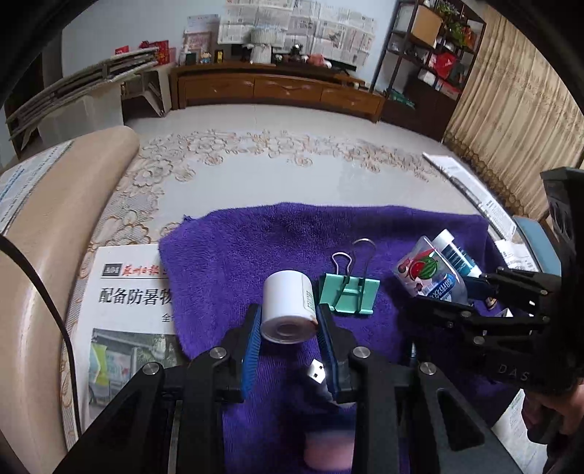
Using the wrist camera's axes, express the position of the purple towel at x=219, y=257 relative to the white roll at x=288, y=316 as left/right, up/down and forward/back distances. Give it in mm. A rough figure will do.
=> left by 43 mm, then up by 27 mm, then forward by 34 mm
Direction check: does moving the purple towel at x=219, y=257 to the green binder clip mean going left or right in the image?
=> right
Is the white roll under 50 mm across?
=> yes
Answer farther or closer: relative to the camera, which way must the green binder clip move to reach the white roll?
=> closer
